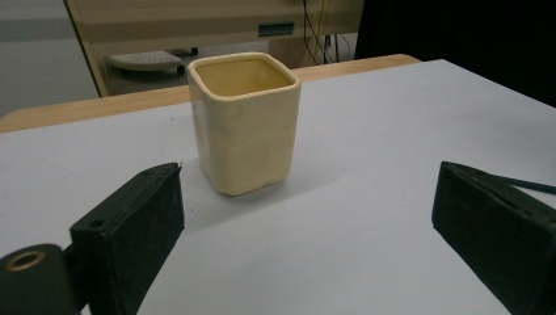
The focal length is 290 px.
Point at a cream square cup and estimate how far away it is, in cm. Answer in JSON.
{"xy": [245, 121], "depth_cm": 22.0}
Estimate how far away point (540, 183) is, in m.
0.330
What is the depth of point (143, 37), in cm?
123.2
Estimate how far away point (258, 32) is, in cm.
149.9
